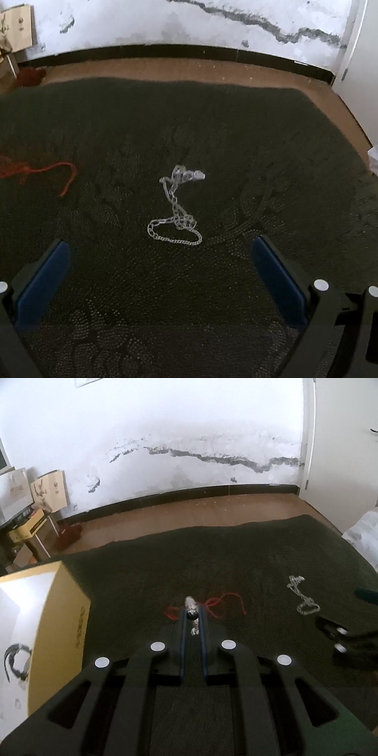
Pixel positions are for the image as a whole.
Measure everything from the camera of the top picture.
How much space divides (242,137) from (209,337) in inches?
8.90

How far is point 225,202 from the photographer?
0.218 metres

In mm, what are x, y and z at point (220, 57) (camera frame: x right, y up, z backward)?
(239, 890, -1313)

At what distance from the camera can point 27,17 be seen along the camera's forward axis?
0.837 meters

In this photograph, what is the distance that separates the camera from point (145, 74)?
1182mm

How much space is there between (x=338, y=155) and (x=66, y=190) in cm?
36.6

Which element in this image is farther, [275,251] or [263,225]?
[263,225]

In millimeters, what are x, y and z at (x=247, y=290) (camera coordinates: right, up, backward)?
(53, -87, -171)

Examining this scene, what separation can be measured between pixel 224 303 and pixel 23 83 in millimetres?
1650

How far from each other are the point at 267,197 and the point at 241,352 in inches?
6.07

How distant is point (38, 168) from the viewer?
0.222 metres

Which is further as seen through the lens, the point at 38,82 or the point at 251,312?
the point at 38,82

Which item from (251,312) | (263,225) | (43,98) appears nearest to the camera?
(251,312)

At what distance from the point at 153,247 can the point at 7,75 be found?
5.378 feet

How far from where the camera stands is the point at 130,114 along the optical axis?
0.282 meters

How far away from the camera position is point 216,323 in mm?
155

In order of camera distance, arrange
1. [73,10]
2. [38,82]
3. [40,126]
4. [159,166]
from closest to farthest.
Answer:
[159,166]
[40,126]
[73,10]
[38,82]

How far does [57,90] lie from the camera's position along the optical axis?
1.039 feet

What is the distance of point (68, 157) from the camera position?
235mm

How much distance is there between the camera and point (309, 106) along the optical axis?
0.336m

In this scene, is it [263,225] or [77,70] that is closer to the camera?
[263,225]

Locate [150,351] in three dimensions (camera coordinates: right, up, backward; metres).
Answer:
(-0.025, -0.129, -0.137)

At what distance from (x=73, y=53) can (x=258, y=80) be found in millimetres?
1312
